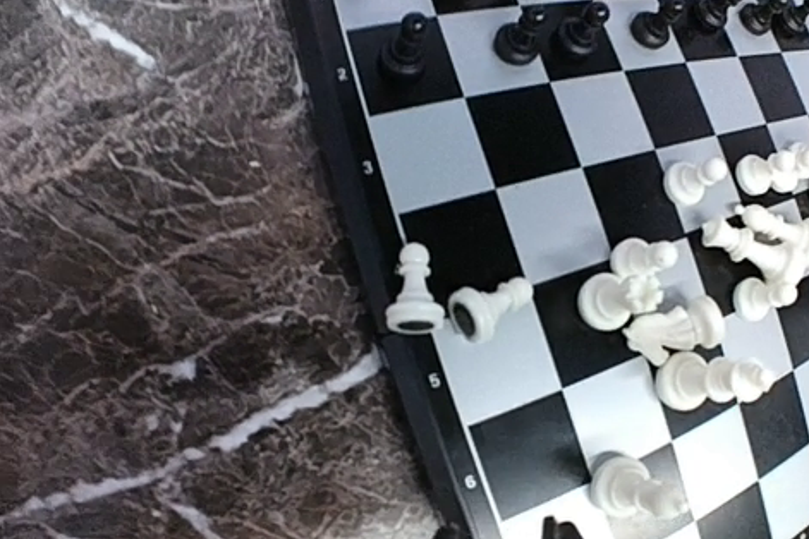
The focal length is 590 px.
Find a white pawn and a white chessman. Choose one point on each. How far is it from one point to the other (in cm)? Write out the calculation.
White pawn: at (476, 311), depth ≈ 16.1 cm
White chessman: at (624, 490), depth ≈ 16.4 cm
Gap in the image plane ≈ 7.1 cm
Depth gap = 16.4 − 16.1 = 0.3 cm
Distance = √(gap in the image plane² + depth gap²) = √(7.1² + 0.3²) = 7.1 cm
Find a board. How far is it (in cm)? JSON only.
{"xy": [495, 163], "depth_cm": 18.4}
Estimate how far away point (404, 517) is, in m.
0.167
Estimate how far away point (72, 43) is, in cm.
16.3
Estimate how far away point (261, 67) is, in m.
0.183
